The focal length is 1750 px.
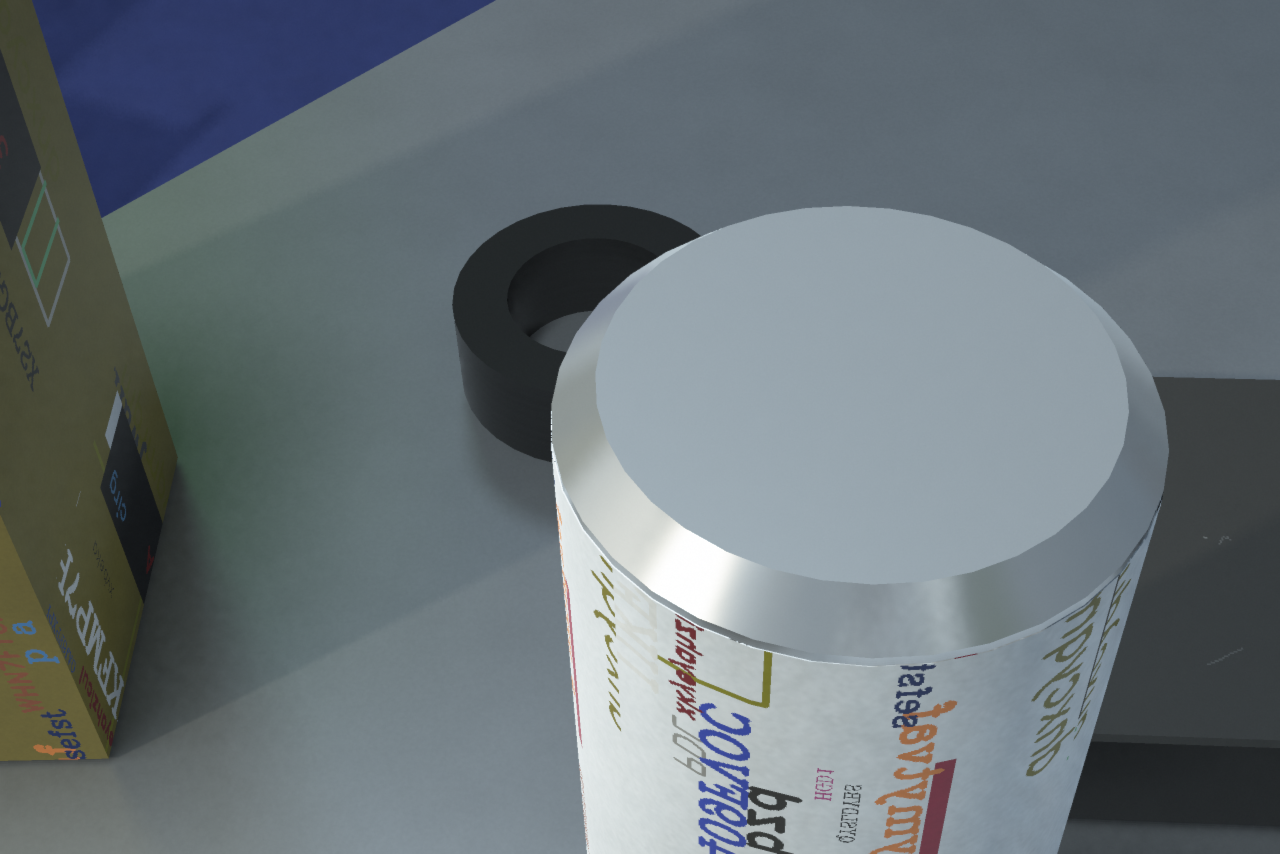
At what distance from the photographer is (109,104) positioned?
1648mm

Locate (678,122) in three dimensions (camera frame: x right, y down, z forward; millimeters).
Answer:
(9, -68, 394)

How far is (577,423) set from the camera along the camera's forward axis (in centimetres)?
14.9

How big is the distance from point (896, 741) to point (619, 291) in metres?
0.05

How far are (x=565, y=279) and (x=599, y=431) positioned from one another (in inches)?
7.90

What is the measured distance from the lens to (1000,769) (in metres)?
0.15

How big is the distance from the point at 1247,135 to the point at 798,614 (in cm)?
29.0

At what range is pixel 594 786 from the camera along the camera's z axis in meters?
0.18

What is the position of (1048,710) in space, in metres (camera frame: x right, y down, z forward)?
(0.034, 0.024, 0.148)

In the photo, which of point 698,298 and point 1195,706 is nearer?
point 698,298

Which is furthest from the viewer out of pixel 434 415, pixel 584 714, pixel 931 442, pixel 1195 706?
pixel 434 415

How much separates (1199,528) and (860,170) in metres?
0.13

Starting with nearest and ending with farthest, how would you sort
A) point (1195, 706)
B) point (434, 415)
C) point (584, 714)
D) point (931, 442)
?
point (931, 442)
point (584, 714)
point (1195, 706)
point (434, 415)

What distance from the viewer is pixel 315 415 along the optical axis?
334mm

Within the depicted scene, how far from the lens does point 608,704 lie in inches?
6.28

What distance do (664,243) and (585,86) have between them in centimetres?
8.2

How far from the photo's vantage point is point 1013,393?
14.7 cm

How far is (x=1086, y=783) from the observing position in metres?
0.26

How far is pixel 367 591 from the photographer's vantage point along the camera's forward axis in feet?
1.00

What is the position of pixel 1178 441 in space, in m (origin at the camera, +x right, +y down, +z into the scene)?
(0.090, 0.002, 0.293)
